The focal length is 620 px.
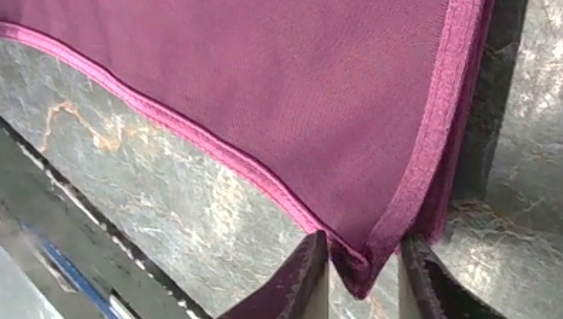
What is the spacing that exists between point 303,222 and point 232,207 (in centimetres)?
4.2

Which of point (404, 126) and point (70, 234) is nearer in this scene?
point (404, 126)

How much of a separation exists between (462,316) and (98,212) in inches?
10.21

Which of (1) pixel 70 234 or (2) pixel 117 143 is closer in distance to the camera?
(2) pixel 117 143

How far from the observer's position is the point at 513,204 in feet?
0.436

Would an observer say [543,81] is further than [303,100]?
No

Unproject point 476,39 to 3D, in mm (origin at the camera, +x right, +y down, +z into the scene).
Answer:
(40, -25, 123)

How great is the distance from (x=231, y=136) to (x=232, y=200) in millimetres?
29

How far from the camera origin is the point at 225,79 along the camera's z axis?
196mm

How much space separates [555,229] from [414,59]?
1.95 inches

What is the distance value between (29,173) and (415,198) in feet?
0.953

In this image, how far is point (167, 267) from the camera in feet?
0.926

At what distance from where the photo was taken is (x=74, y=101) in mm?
294

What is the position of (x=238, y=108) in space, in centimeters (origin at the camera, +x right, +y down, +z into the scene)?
(-1.3, -1.6, 19.6)

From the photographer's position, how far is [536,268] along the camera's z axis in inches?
5.27

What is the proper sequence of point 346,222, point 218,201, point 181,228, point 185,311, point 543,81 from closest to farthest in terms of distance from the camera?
point 543,81
point 346,222
point 218,201
point 181,228
point 185,311

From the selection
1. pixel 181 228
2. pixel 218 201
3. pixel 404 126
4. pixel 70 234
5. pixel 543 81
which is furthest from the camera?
pixel 70 234

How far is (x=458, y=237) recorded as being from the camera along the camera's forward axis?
0.149m

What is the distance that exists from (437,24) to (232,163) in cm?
9.3

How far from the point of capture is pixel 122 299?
337 millimetres

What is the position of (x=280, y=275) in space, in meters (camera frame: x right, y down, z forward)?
(0.000, 0.021, 0.114)

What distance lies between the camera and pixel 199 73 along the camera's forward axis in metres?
0.205

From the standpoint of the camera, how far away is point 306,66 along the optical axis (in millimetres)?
167
